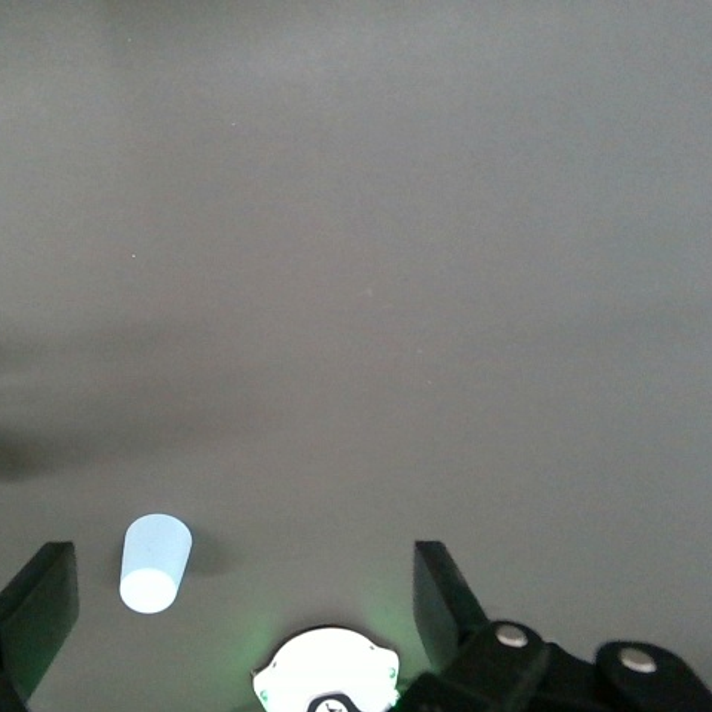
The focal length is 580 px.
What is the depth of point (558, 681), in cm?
9.8
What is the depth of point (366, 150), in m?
0.53
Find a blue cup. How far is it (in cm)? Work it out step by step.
Location: (156, 562)
Edges: (140, 613), (164, 515)
Apparent span = √((164 − 140)² + (613 − 515)²) = 101 px
True span ≈ 10.7 cm
Distance = focal length × true span / apparent span = 580 × 10.7 / 101 = 61.4 cm
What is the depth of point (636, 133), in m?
0.53
